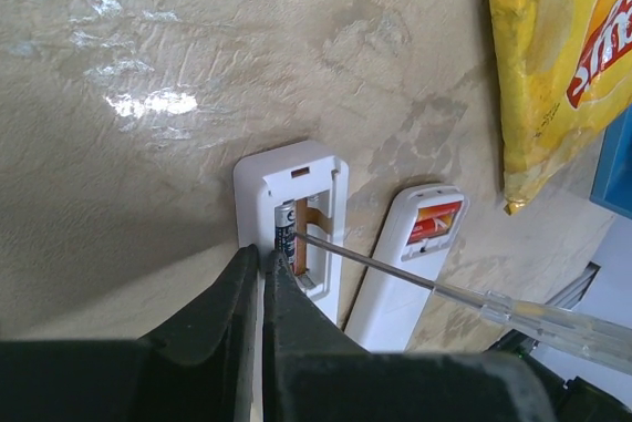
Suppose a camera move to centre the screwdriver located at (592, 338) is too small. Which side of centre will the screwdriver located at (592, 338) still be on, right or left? right
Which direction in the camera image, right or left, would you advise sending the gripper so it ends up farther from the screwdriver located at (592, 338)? left
